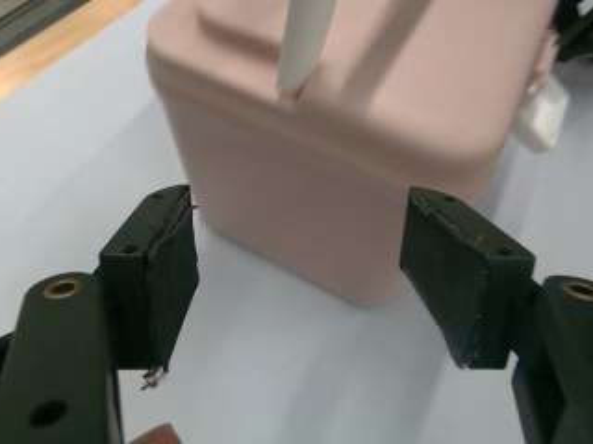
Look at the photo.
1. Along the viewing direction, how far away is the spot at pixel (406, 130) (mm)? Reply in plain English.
From the viewpoint of this photo, the spot at pixel (406, 130) is 138 mm away.
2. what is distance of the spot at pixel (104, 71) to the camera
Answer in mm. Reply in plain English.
The spot at pixel (104, 71) is at a depth of 371 mm.
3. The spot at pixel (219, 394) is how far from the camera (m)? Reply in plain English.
Relative to the camera, the spot at pixel (219, 394) sits at a depth of 0.229 m.
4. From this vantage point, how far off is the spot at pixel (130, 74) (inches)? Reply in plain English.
Seen from the camera, the spot at pixel (130, 74) lies at a depth of 14.5 in.
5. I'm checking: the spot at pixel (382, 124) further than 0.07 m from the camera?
Yep.
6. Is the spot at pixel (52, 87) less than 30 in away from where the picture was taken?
Yep.
